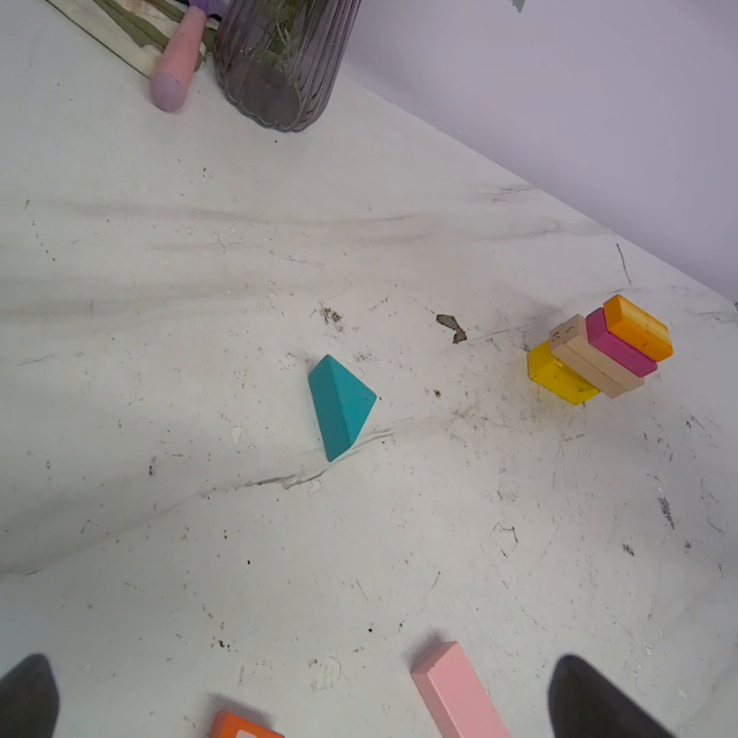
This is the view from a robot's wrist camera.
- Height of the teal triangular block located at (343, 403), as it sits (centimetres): 3.1
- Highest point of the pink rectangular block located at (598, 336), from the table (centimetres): 7.0
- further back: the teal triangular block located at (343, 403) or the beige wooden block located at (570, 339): beige wooden block
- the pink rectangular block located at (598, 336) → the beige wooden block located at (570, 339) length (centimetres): 2.1
